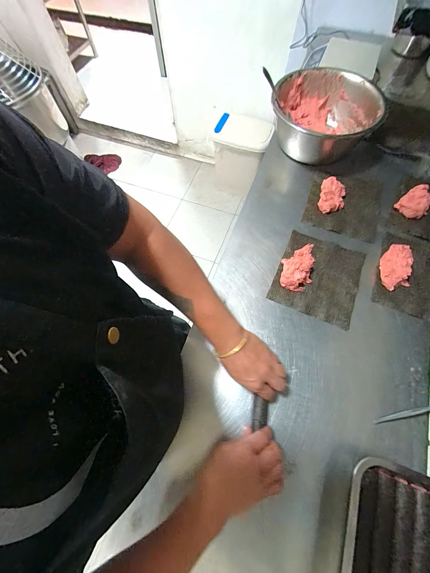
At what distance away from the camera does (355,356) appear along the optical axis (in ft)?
1.571

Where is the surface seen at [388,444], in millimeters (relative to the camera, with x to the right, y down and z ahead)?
(307, 279, 419)

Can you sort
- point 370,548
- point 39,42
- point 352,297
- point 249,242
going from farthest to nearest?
1. point 39,42
2. point 249,242
3. point 352,297
4. point 370,548

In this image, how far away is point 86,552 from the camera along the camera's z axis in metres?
0.240

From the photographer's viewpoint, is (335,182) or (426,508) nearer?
(426,508)

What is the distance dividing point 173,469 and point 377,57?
1.450 meters

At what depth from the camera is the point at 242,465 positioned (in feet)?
1.164

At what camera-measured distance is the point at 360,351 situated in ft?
1.582

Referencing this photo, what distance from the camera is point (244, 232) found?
0.602m

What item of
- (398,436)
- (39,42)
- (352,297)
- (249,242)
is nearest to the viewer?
(398,436)

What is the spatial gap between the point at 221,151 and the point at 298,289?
3.773 feet

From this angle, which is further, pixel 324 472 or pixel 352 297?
pixel 352 297

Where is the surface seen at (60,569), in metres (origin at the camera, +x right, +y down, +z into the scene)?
(-0.143, 0.262, 0.220)

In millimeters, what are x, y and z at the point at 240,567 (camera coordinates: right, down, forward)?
(40, 442, 374)

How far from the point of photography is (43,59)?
62.69 inches

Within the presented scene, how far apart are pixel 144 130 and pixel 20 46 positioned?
34.20 inches

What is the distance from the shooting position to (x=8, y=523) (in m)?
0.136

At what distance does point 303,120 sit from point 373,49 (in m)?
0.493

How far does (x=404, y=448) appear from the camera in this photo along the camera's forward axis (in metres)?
0.418

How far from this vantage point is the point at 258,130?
1.265 metres

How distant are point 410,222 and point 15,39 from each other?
2.440 metres

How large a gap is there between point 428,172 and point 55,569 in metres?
1.065
